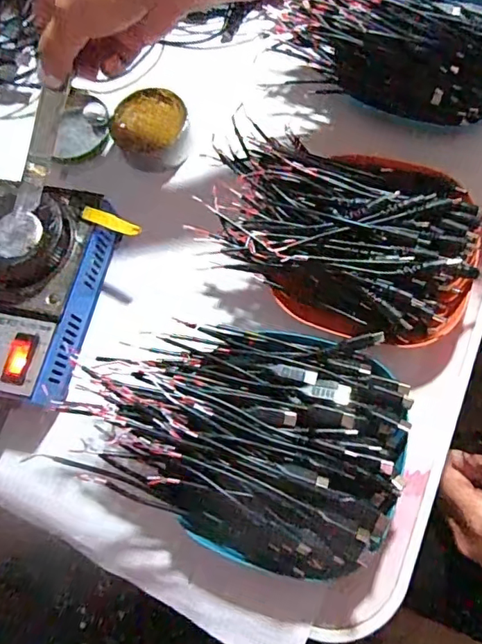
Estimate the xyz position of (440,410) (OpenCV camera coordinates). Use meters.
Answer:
(0.139, 0.060, 0.349)

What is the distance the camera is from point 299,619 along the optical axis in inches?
12.63

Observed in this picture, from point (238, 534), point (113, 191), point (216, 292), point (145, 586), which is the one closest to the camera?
point (238, 534)

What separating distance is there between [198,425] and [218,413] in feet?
0.05

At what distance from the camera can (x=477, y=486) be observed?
36.8 centimetres

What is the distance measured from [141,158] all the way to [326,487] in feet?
0.97

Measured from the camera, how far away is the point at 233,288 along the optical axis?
0.39 m

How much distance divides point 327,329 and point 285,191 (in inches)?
3.95

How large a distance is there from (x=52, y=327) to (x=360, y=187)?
0.23m

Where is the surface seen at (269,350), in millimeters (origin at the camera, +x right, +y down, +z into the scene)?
(20, 17, 335)

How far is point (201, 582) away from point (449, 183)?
1.027 feet

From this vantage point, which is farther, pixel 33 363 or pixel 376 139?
pixel 376 139

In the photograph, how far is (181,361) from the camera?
0.34 metres

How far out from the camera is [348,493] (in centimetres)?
29.1

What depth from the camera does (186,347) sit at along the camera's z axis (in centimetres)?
34.2

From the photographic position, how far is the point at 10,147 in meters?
0.46

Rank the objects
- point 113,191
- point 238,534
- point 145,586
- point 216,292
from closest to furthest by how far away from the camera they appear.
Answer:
point 238,534 → point 145,586 → point 216,292 → point 113,191

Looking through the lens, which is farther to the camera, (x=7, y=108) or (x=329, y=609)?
(x=7, y=108)

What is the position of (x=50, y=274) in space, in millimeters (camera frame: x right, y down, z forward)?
(-127, -34, 368)

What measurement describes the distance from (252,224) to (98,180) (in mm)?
168

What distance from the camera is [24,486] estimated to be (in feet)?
1.20

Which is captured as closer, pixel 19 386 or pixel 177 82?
pixel 19 386

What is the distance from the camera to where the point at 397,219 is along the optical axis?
0.33 metres
